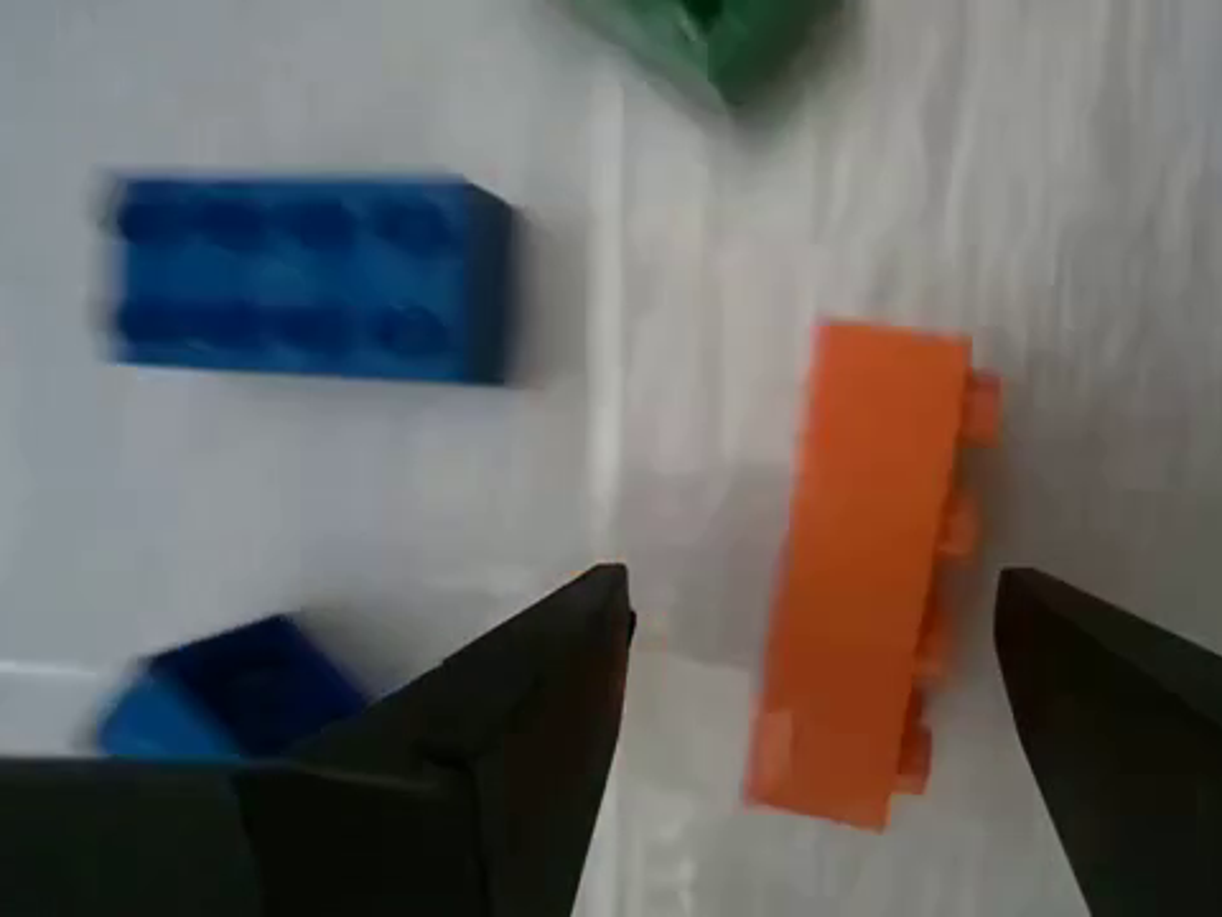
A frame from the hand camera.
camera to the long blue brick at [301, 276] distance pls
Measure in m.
That's 0.132 m.
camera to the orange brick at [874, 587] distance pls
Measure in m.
That's 0.101 m.
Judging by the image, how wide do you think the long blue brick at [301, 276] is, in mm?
Just about 32 mm.
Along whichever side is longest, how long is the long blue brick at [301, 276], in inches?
Around 2.6 in, longest side.
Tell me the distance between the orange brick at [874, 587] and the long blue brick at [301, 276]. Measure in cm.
They're about 10.2 cm apart.
